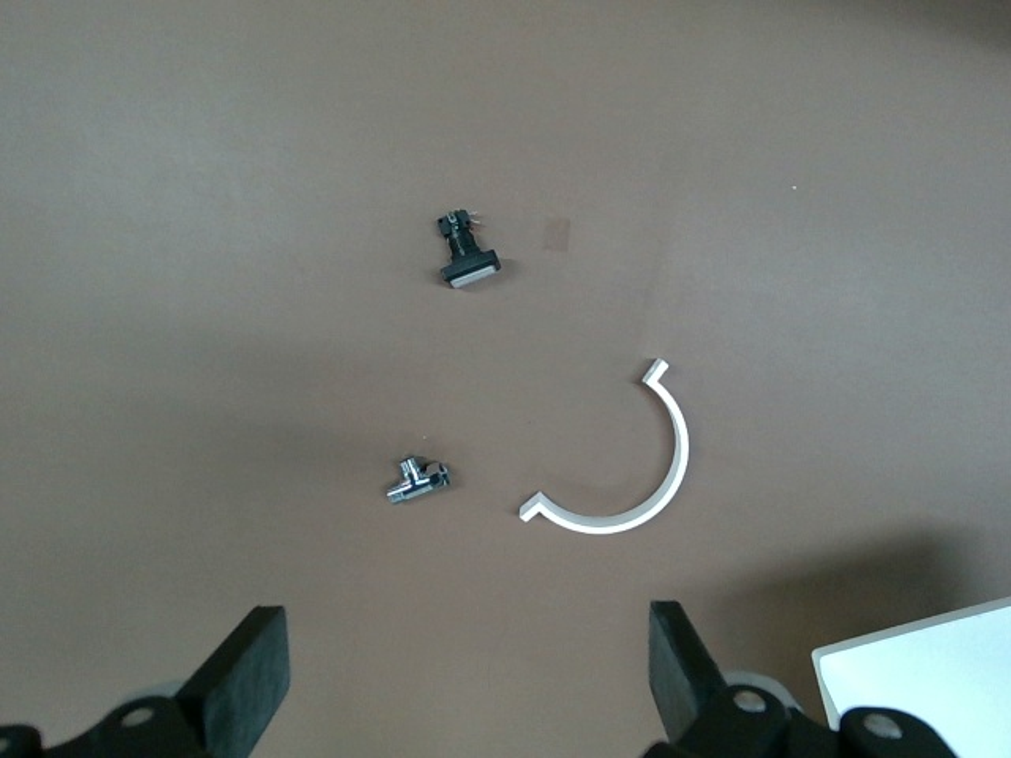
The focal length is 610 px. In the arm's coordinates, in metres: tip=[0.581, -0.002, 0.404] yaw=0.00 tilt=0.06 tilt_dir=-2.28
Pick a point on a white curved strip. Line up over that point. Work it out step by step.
White curved strip: at (591, 525)
Going straight down, the gripper lands at: (516, 394)
Gap right in the picture ~ 0.068 m
Gap up in the picture ~ -0.121 m
Picture right, in the arm's axes = (cos(yaw), sin(yaw)) = (cos(0.00), sin(0.00)) = (1.000, 0.000)
Picture up, in the arm's axes = (-sin(yaw), cos(yaw)) = (0.000, 1.000)
Move = gap right * picture right + gap up * picture up = 0.068 * (1.000, 0.000) + (-0.121) * (0.000, 1.000) = (0.068, -0.121) m
Goal = tip + move = (0.581, -0.002) + (0.068, -0.121) = (0.649, -0.123) m
Distance to move = sqrt(0.068**2 + (-0.121)**2) = 0.139 m
Lined up to begin with (within 0.02 m)? 0.139 >= 0.02, so no
